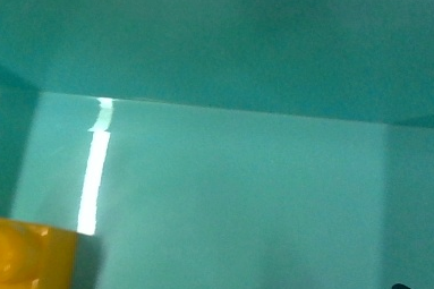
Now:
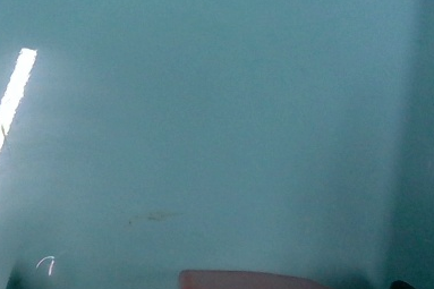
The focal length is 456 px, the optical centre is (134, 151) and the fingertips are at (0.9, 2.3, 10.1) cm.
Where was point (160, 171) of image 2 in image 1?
[258, 266]
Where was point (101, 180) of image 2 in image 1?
[228, 272]
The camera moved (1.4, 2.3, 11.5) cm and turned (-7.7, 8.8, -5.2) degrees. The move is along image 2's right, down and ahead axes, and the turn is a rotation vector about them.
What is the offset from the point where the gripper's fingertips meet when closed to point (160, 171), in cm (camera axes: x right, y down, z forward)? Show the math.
In image 1: (258, 266)
Lens distortion: small
Without the rotation = (258, 266) rotated by (7.7, -8.8, 5.2) degrees = (176, 207)
Shift in y = 207 - 171 = 36 px
Pixels from centre = 207 - 151 = 56 px
Depth = (focal length * move down - pixels from centre * move ahead) / shift = (456 * 2.3 - 56 * 11.5) / 36 = (1048.8 - 644) / 36 = 404.8 / 36 = 11.2 cm
Right of the camera = (x - centre x) * depth / focal length = (160 - 134) * 11.2 / 456 = 0.6 cm
Down from the camera = (y - centre y) * depth / focal length = (171 - 151) * 11.2 / 456 = 0.5 cm
Offset = (right, down, depth) - fingertips = (0.6, 0.5, 11.2) - (0.9, 2.3, 10.1) = (-0.3, -1.8, 1.1) cm
If I closed now, would that point be between the fingertips? no
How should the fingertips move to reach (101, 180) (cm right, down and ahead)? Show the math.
In image 1: (228, 272)
Lens distortion: small
Without the rotation = (228, 272) rotated by (7.7, -8.8, 5.2) degrees = (147, 211)
Shift in x = 147 - 101 = 46 px
Pixels from centre = 147 - 134 = 13 px
Depth = (focal length * move right - pixels from centre * move ahead) / shift = (456 * 1.4 - 13 * 11.5) / 46 = (638.4 - 149.5) / 46 = 488.9 / 46 = 10.6 cm
Right of the camera = (x - centre x) * depth / focal length = (101 - 134) * 10.6 / 456 = -0.8 cm
Down from the camera = (y - centre y) * depth / focal length = (180 - 151) * 10.6 / 456 = 0.7 cm
Offset = (right, down, depth) - fingertips = (-0.8, 0.7, 10.6) - (0.9, 2.3, 10.1) = (-1.7, -1.6, 0.5) cm
If I closed now, would that point be between the fingertips? maybe
